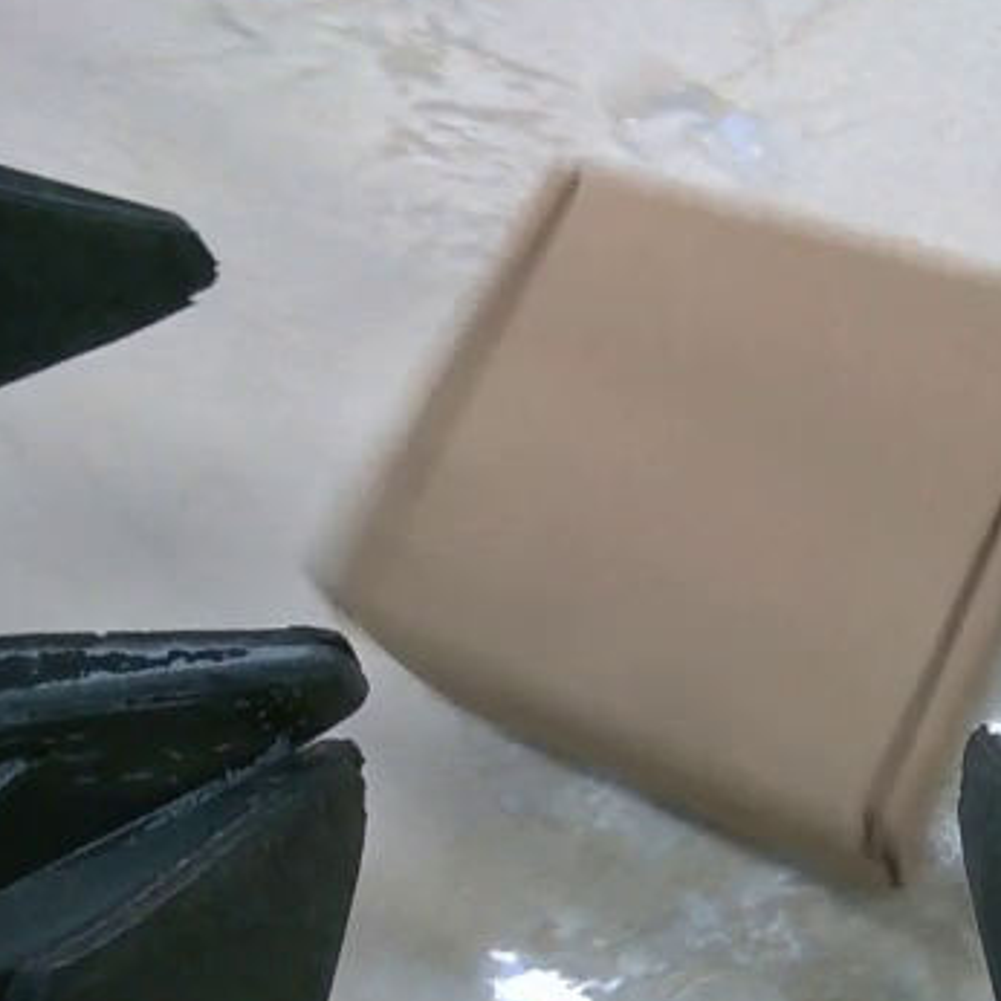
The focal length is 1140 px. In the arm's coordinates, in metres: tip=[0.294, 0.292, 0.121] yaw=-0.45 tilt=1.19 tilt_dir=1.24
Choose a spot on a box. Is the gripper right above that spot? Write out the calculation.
Box: pixel (713, 504)
Where the gripper would land: (721, 801)
Error right in the image ≈ 0.000 m
Error up in the image ≈ 0.051 m
Image right, in the arm's axes = (cos(yaw), sin(yaw)) = (cos(-0.45), sin(-0.45)) = (0.900, -0.435)
Image up, in the arm's axes = (-sin(yaw), cos(yaw)) = (0.435, 0.900)
Move = error right · image right + error up · image up = 0.000 · (0.900, -0.435) + 0.051 · (0.435, 0.900) = (0.022, 0.046) m
New position = tip + move = (0.294, 0.292) + (0.022, 0.046) = (0.316, 0.338) m
Length of the move = √(0.022² + 0.046²) = 0.051 m
Lined up (within 0.02 m)? 0.051 ≥ 0.02, so no
